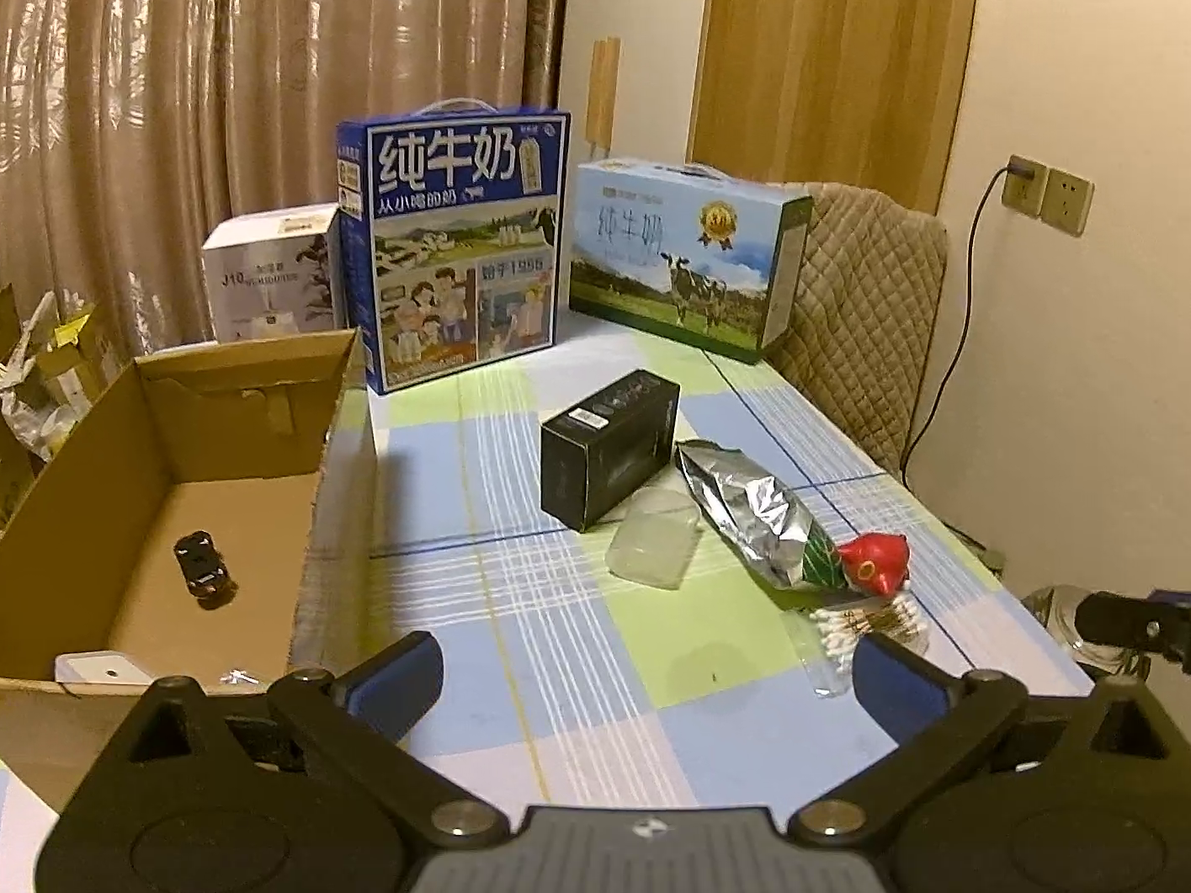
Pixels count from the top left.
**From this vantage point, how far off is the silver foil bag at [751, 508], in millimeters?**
The silver foil bag at [751, 508] appears at a camera distance of 469 mm.

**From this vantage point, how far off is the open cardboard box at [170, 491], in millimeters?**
The open cardboard box at [170, 491] appears at a camera distance of 443 mm.

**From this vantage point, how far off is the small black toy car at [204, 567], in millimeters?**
The small black toy car at [204, 567] appears at a camera distance of 361 mm.

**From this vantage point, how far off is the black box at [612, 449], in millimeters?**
The black box at [612, 449] appears at a camera distance of 464 mm.

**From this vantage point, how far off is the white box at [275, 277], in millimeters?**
The white box at [275, 277] appears at a camera distance of 500 mm.

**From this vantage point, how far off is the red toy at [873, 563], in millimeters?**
The red toy at [873, 563] appears at a camera distance of 408 mm.

